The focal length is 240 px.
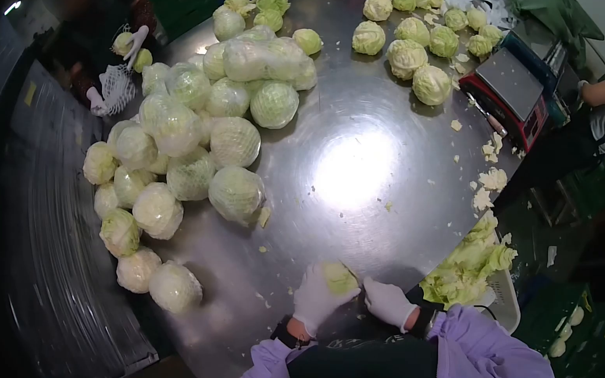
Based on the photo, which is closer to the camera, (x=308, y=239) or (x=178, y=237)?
(x=308, y=239)

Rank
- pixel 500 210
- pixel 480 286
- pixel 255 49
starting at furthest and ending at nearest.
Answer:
pixel 500 210 > pixel 480 286 > pixel 255 49

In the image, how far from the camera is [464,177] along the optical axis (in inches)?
21.43

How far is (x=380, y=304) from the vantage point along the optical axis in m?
0.391

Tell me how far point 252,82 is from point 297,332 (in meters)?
0.568

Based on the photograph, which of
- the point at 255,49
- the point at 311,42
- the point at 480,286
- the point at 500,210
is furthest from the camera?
the point at 500,210

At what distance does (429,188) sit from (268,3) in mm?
844

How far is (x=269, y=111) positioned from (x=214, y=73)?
20.8cm

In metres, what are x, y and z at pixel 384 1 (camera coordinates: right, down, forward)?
(0.279, -0.687, 0.640)

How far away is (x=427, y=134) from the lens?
588mm

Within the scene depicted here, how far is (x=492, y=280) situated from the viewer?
721 millimetres

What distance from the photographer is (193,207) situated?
24.18 inches

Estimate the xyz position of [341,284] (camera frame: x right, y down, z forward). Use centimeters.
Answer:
(6.9, 18.1, 42.3)

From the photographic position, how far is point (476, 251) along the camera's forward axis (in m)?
0.662

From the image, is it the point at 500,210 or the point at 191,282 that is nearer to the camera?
the point at 191,282

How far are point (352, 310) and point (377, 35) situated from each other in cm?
76.7

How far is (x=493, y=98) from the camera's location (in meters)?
0.520

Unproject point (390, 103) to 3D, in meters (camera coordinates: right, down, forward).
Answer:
(0.250, -0.247, 0.626)

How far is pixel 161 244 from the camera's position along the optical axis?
63.2 cm

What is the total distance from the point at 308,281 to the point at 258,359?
188mm

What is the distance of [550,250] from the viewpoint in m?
1.019

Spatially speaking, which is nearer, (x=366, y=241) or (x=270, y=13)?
(x=366, y=241)

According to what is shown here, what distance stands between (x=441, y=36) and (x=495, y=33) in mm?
351
